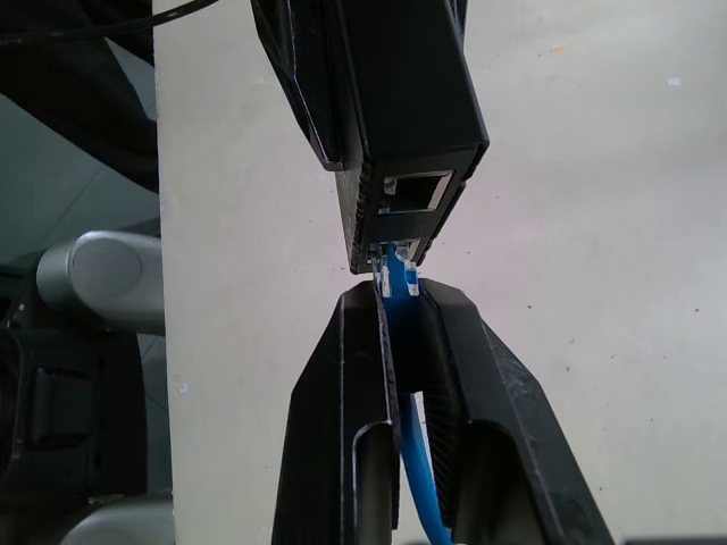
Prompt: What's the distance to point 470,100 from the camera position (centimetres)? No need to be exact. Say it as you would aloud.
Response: Seven centimetres.

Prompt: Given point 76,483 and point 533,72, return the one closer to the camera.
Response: Point 533,72.

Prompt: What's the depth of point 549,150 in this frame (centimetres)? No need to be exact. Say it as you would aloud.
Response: Twenty-three centimetres.

